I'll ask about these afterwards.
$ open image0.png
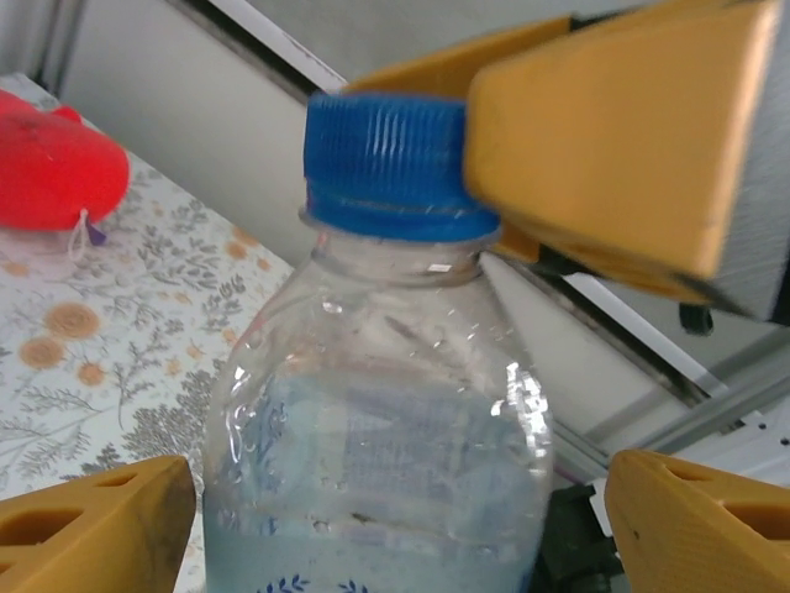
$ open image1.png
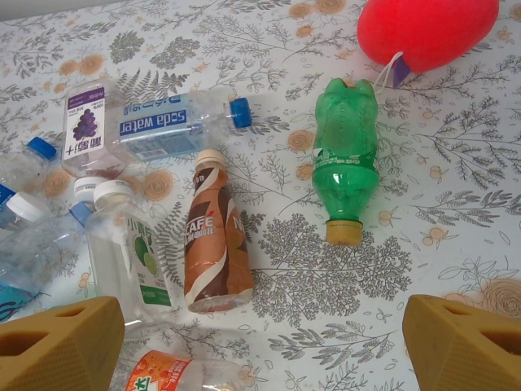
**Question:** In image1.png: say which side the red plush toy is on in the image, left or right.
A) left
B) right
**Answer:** B

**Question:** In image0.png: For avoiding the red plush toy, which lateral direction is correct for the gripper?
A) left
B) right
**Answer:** B

